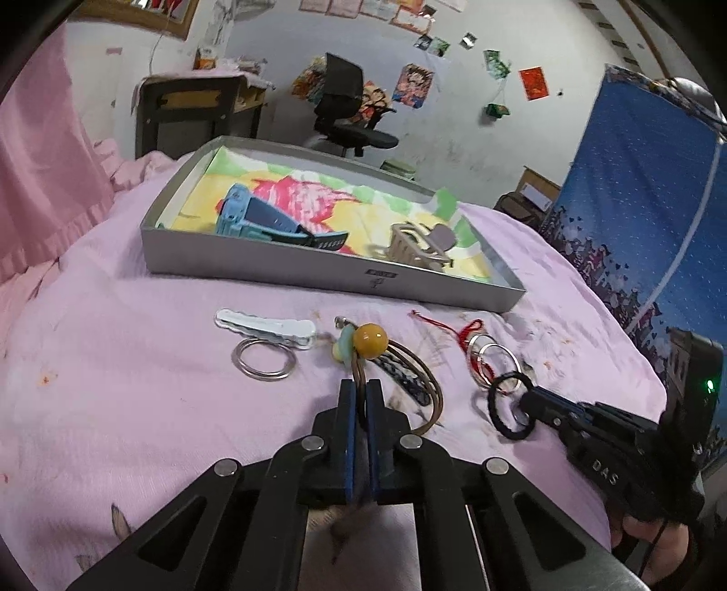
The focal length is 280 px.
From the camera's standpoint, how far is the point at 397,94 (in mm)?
1610

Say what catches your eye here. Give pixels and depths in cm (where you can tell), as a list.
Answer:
- brown cord bracelet (434, 387)
- white hair clip (266, 328): 14.6 cm
- blue watch (255, 218)
- silver ring (265, 362)
- grey tray (273, 268): 17.0 cm

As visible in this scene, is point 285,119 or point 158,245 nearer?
point 158,245

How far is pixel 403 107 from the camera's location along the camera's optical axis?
169.1cm

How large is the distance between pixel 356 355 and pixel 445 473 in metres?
0.08

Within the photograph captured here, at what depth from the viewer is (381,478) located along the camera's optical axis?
0.212 feet

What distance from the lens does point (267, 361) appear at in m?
0.13

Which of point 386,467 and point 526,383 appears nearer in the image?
point 386,467

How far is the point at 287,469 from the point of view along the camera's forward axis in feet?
0.21

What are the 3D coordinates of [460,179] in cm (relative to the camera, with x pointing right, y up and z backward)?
(92.6, 124.7, -221.5)

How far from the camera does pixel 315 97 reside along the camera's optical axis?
1524 millimetres

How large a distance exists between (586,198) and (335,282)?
1483mm

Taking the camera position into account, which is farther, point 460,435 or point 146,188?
point 146,188

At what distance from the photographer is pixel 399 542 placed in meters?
0.08

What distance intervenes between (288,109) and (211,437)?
2177 mm

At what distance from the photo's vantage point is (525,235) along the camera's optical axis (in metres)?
0.57

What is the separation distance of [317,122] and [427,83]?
98.9 cm

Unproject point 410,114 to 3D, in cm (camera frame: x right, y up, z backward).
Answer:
(40.3, 157.4, -174.2)
